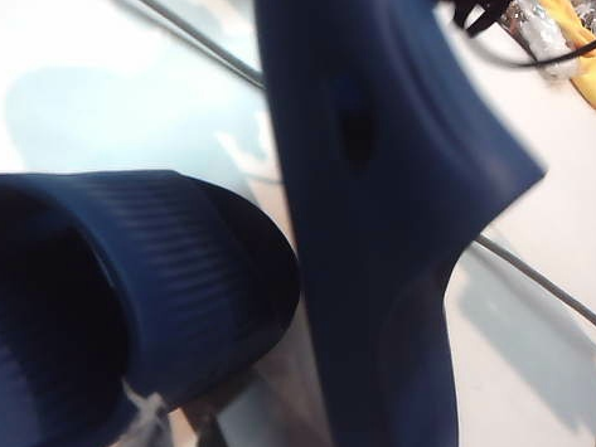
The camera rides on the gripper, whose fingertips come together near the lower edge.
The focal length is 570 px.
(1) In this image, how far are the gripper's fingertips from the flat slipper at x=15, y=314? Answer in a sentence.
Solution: The gap between the jaw tips and the flat slipper at x=15, y=314 is about 14.7 centimeters.
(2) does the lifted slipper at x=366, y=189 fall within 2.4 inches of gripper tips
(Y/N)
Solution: N.
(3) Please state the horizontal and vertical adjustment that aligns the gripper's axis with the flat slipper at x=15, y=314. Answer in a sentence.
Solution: To center the flat slipper at x=15, y=314 on the tool axis, the gripper moves 7.7 centimeters left and 6.5 centimeters down.
